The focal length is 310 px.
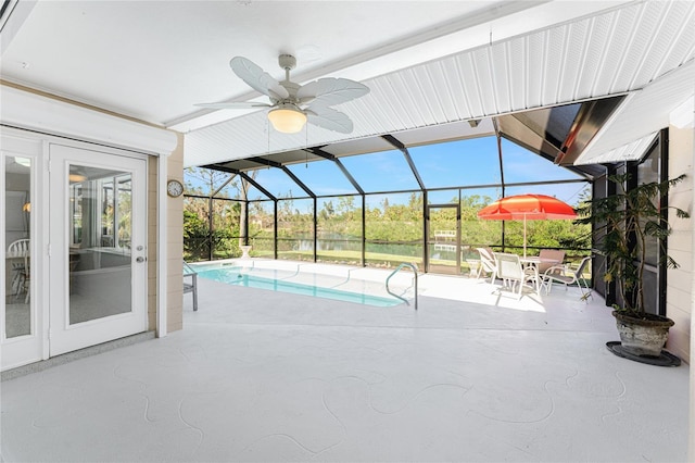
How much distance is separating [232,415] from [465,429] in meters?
1.60

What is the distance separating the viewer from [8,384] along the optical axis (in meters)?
2.61

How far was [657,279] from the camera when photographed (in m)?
3.65

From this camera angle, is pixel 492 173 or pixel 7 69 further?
pixel 492 173

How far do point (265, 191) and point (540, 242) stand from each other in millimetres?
8974

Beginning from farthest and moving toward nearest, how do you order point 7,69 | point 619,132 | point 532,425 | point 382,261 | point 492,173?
point 382,261
point 492,173
point 619,132
point 7,69
point 532,425

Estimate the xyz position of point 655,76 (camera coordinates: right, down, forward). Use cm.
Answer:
(255, -128, 253)

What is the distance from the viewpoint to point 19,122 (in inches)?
103

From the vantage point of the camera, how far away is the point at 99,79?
2719mm

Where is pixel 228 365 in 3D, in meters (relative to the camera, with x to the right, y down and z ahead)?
(-1.14, 1.29, 2.94)

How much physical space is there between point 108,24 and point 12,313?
8.77 ft

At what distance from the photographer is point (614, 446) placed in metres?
1.87

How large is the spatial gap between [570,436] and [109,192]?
15.3 feet

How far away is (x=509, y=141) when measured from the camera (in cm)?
655

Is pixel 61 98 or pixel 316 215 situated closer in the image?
pixel 61 98

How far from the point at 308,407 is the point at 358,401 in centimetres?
38

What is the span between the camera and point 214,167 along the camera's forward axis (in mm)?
10188

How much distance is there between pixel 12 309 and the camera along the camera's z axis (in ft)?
9.06

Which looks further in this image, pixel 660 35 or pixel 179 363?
pixel 179 363

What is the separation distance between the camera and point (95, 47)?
2221 millimetres

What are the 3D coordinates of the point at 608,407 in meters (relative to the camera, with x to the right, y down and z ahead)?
(1.95, 1.31, 2.28)

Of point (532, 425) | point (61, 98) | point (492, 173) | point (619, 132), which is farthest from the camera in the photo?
point (492, 173)

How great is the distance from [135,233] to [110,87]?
157cm
